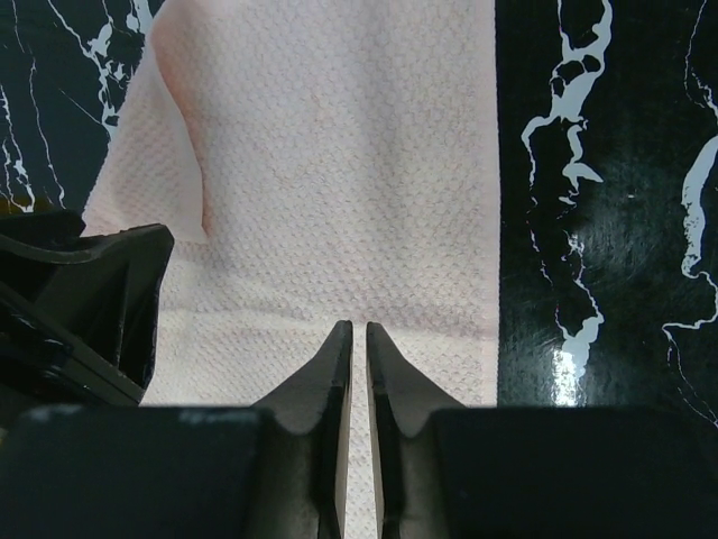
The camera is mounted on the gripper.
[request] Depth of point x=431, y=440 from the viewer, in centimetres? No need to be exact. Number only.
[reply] 4
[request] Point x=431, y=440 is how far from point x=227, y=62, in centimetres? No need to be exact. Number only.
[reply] 20
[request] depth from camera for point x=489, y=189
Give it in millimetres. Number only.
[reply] 172
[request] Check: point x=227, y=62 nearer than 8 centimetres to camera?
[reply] no
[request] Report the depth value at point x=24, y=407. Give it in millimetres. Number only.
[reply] 132
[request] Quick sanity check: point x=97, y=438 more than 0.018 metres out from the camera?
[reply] yes
